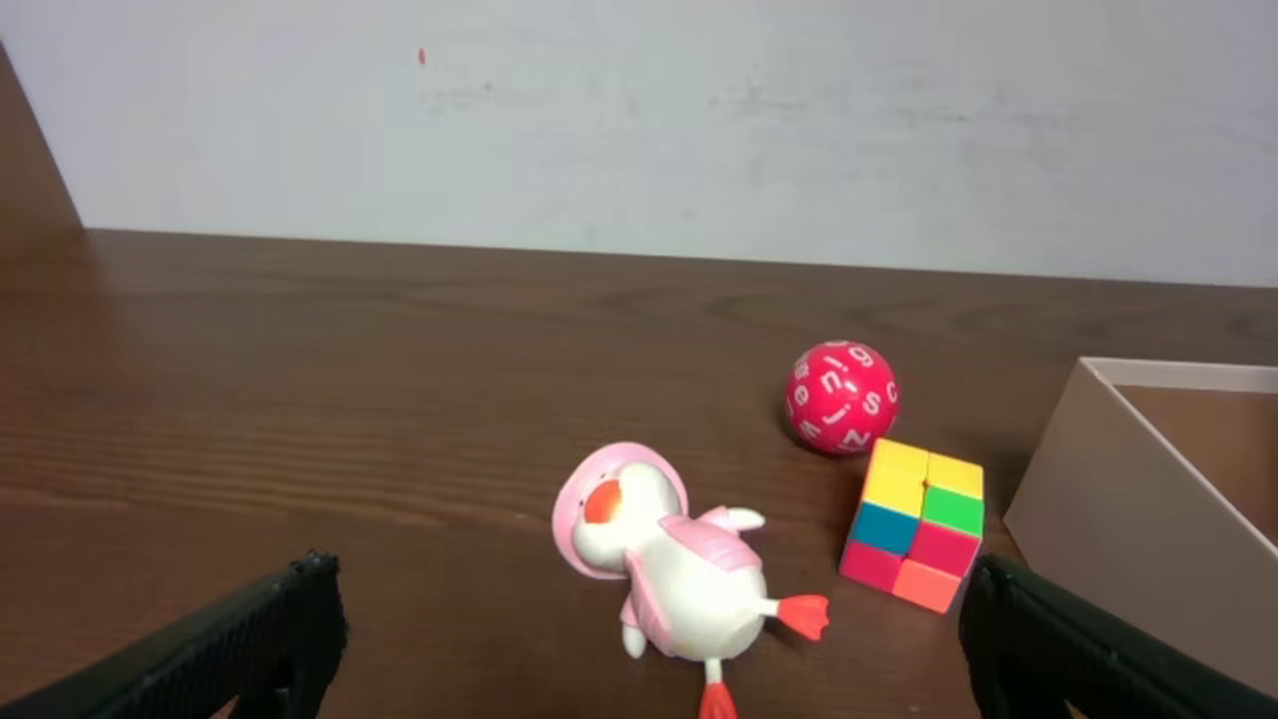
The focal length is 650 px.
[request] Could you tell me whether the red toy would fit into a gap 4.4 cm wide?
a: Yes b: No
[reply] b
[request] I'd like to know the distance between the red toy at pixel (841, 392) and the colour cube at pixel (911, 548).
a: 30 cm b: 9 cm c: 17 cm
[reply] b
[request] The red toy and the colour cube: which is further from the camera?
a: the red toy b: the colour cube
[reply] a
